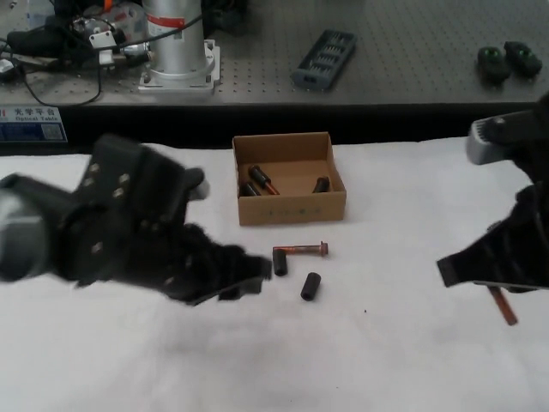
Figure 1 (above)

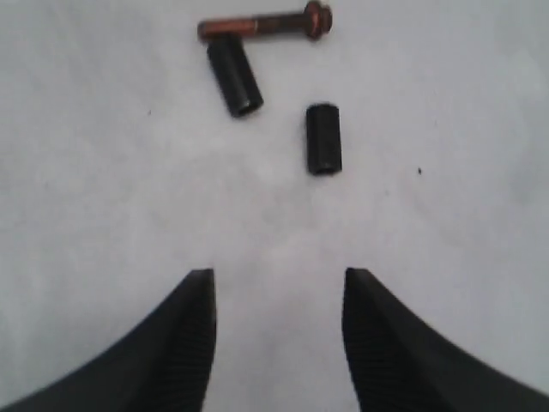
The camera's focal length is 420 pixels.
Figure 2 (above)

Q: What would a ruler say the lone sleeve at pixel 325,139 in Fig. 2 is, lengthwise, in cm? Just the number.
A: 3.8
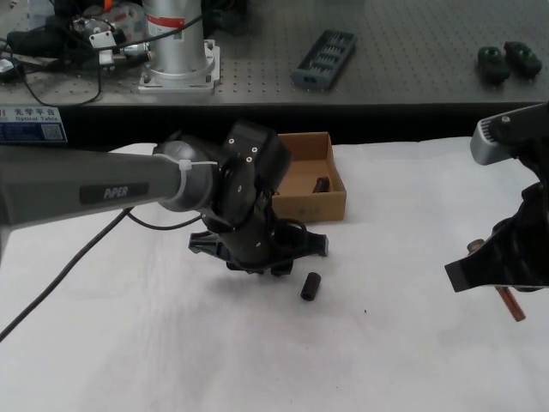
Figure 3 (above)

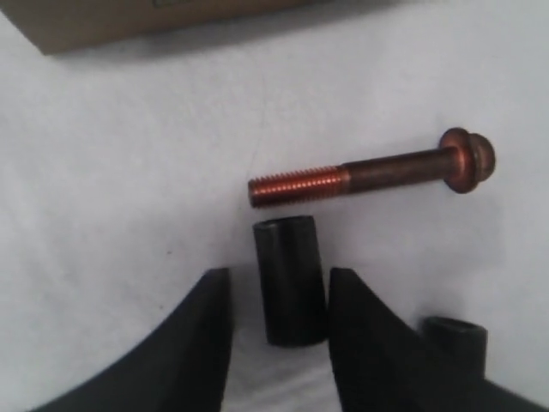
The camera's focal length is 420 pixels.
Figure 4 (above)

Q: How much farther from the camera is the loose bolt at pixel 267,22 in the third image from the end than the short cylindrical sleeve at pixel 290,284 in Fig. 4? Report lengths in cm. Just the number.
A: 10.5
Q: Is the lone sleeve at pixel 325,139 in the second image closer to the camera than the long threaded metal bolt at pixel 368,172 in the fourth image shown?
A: Nope.
